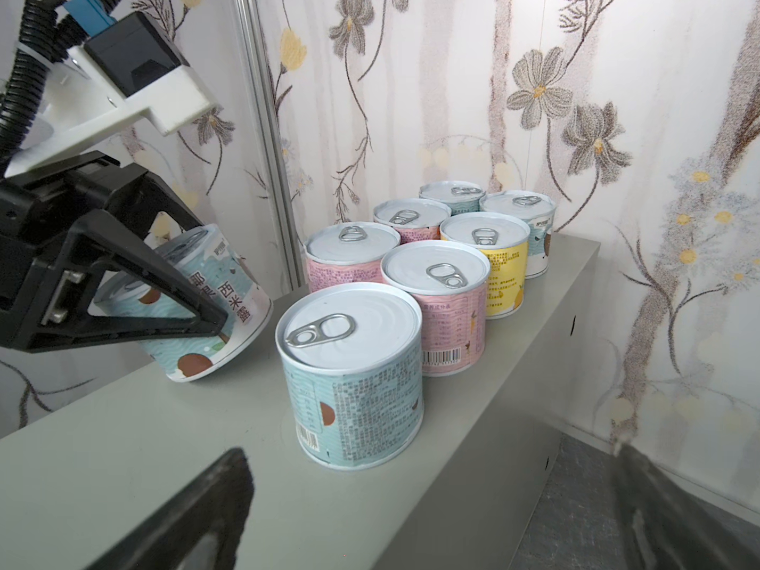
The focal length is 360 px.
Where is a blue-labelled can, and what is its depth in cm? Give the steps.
Location: (349, 332)
Opposite edges: (289, 390), (422, 361)
Apparent size = √((422 - 289)² + (390 - 361)²) = 136 px
Actual size ≈ 6.5 cm
Distance = focal length × actual size / apparent size = 360 × 6.5 / 136 = 17.2 cm
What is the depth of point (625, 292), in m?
0.544
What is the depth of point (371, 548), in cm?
15.2
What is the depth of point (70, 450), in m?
0.195
